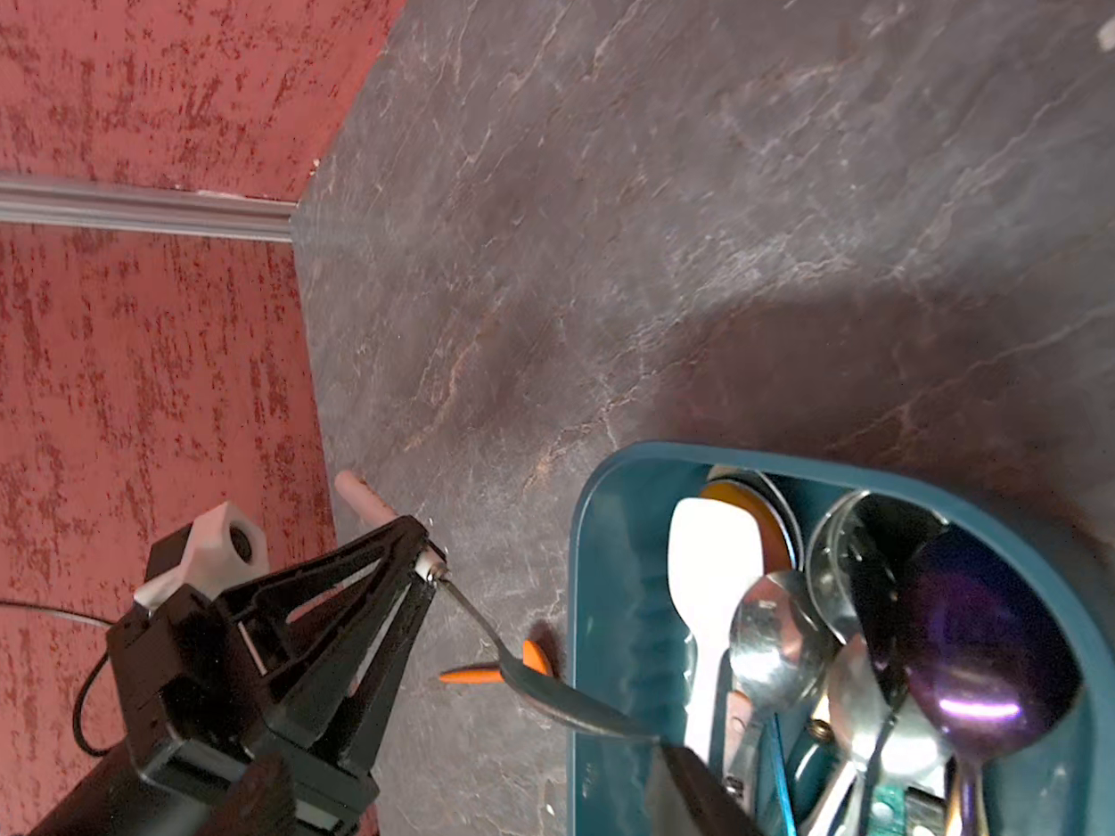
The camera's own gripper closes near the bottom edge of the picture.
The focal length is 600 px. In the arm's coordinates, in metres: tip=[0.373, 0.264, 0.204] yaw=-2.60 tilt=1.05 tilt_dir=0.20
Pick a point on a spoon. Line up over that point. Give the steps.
Spoon: at (982, 653)
Spot straight below the gripper: (915, 592)
Error right in the image: about 0.018 m
Error up in the image: about -0.009 m
Image right, in the arm's axes = (cos(yaw), sin(yaw)) = (cos(-2.60), sin(-2.60)) = (-0.857, -0.516)
Image up, in the arm's axes = (-sin(yaw), cos(yaw)) = (0.516, -0.857)
Move = error right * image right + error up * image up = 0.018 * (-0.857, -0.516) + (-0.009) * (0.516, -0.857) = (-0.020, -0.002) m
New position = tip + move = (0.373, 0.264) + (-0.020, -0.002) = (0.353, 0.262) m
Length of the move = sqrt((-0.020)^2 + (-0.002)^2) = 0.02010 m
Lined up already (within 0.02 m)? 0.02010 >= 0.02, so no
